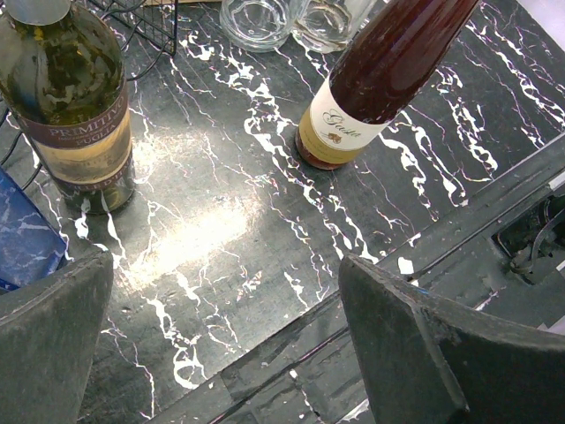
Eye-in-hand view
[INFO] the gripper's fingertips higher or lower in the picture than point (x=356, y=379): higher
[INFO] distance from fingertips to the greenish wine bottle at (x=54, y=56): 14.2 cm
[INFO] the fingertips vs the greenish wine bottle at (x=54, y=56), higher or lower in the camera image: lower
